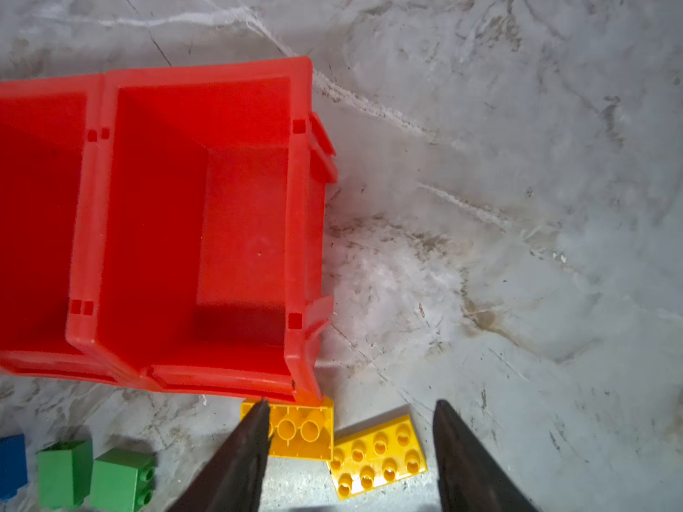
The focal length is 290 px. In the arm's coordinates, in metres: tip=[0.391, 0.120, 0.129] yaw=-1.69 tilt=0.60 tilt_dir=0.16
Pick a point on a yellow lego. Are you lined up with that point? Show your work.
Yellow lego: pixel (379, 455)
Spot straight below the gripper: (379, 346)
Gap right in the image ≈ 0.000 m
Gap up in the image ≈ -0.064 m
Image right, in the arm's axes = (cos(yaw), sin(yaw)) = (cos(-1.69), sin(-1.69)) = (-0.119, -0.993)
Image up, in the arm's axes = (-sin(yaw), cos(yaw)) = (0.993, -0.119)
Move = gap right × image right + gap up × image up = 0.000 × (-0.119, -0.993) + (-0.064) × (0.993, -0.119) = (-0.064, 0.008) m
Target = tip + move = (0.391, 0.120) + (-0.064, 0.008) = (0.327, 0.128) m
Distance to move = √((-0.064)² + 0.008²) = 0.064 m
Lined up (within 0.02 m)? 0.064 ≥ 0.02, so no
